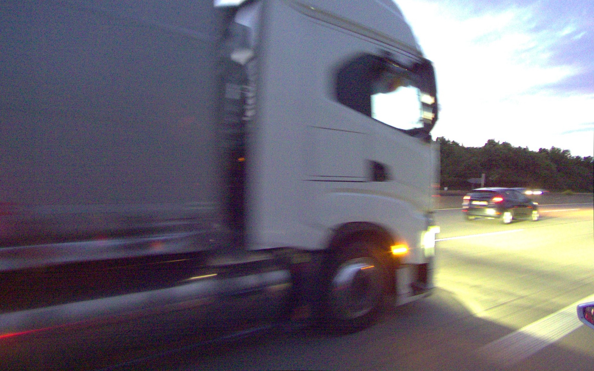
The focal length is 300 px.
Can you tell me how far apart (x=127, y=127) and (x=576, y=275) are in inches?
275

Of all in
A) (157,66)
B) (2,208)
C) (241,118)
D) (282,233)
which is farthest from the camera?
(282,233)

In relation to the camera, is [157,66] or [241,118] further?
[241,118]

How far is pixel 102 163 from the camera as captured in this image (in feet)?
6.21

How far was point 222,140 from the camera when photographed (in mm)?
2279

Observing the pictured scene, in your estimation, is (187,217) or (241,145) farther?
(241,145)

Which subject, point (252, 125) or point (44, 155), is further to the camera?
point (252, 125)

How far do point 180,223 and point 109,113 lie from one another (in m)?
0.79

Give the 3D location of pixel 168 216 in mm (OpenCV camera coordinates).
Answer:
(-894, 189, 2083)

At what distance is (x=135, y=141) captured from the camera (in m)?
1.97

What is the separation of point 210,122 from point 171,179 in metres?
0.48

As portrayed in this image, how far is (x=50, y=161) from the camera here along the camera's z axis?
175 cm

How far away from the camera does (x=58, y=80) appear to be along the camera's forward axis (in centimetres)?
177

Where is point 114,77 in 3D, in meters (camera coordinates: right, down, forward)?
(-1.16, -0.66, 1.91)

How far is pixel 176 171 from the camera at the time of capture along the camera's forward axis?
211 cm

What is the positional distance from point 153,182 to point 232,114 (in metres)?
0.73

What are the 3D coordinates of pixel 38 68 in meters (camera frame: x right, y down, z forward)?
(-1.47, -0.65, 1.72)

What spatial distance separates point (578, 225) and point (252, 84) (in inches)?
607

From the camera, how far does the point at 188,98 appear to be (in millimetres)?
2130

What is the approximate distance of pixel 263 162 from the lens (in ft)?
8.01

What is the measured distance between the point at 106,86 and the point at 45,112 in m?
0.35

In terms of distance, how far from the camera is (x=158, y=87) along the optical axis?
2.03 m

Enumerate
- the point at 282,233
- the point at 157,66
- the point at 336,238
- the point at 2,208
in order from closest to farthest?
1. the point at 2,208
2. the point at 157,66
3. the point at 282,233
4. the point at 336,238
